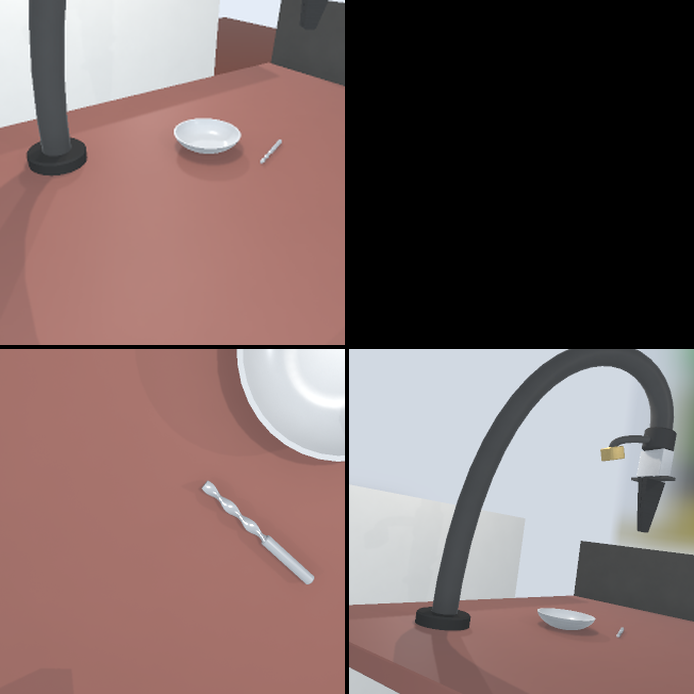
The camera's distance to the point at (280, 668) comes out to 35.0 centimetres.
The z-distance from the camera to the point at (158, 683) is 35.7 centimetres.
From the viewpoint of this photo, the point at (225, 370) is 30.6 centimetres away.
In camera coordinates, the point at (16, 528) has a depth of 33.6 centimetres.
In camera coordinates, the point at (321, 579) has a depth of 33.3 centimetres.
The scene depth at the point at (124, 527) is 33.2 centimetres.
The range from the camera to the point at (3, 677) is 36.1 centimetres.
